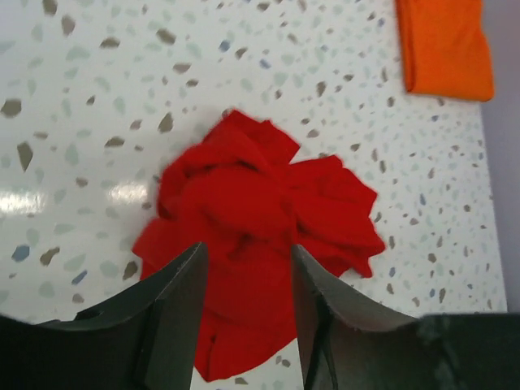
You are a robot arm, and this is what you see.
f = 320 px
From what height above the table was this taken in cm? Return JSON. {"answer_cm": 35.9}
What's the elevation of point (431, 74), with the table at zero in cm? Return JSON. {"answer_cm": 2.6}
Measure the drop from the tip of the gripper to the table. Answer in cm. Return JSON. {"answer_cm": 22.1}
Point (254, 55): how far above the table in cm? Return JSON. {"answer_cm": 0.0}
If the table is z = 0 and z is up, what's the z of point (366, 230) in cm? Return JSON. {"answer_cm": 2.3}
